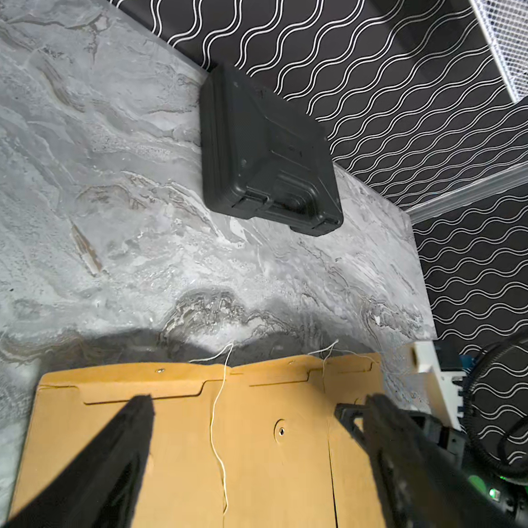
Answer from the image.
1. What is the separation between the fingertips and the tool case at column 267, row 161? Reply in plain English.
From the end effector fingertips to the tool case it is 0.330 m.
